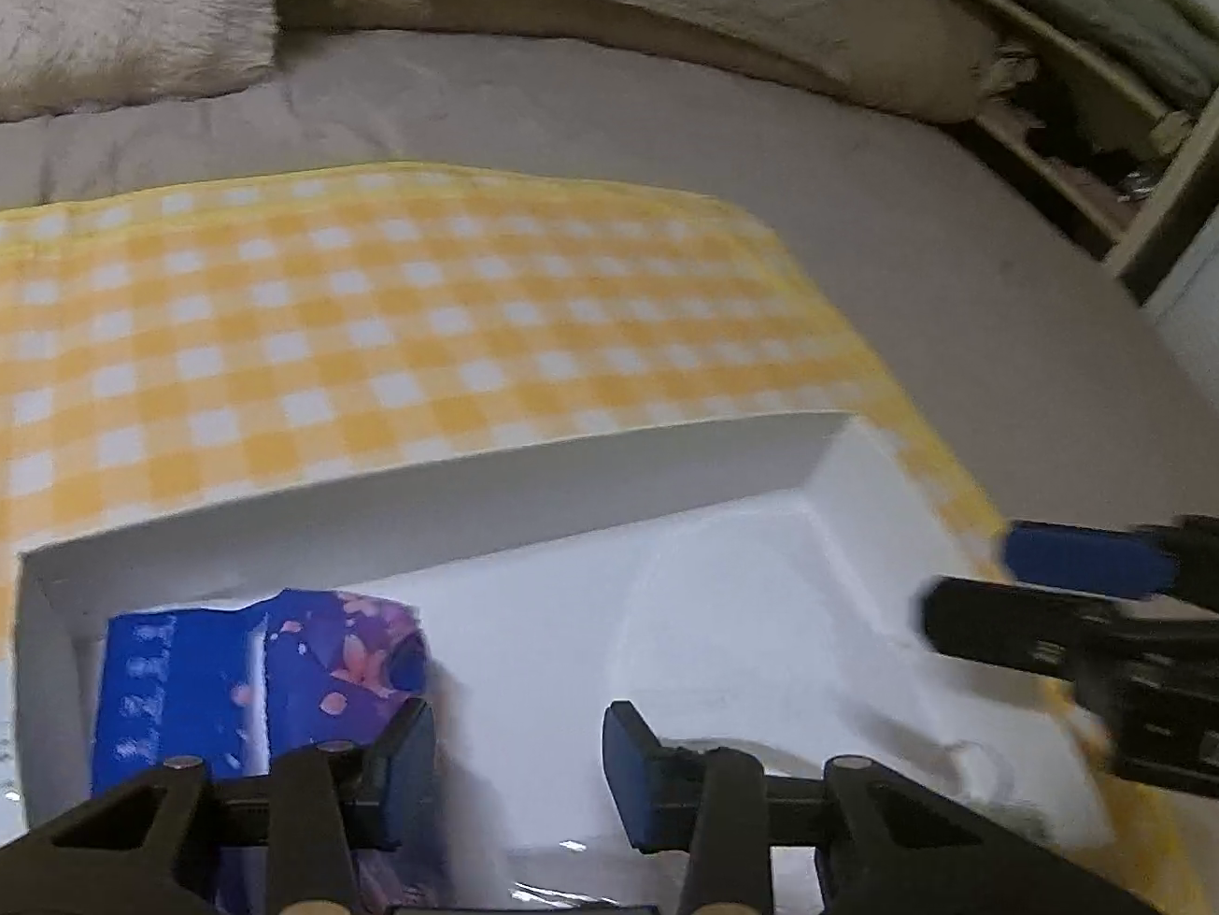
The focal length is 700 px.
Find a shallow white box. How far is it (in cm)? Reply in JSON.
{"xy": [732, 579], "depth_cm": 26.4}
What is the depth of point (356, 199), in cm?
35.3
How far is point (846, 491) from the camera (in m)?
0.287
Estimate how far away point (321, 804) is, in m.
0.085
